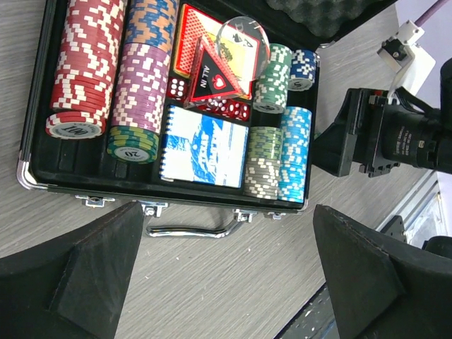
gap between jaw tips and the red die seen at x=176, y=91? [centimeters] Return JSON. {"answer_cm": 16.1}
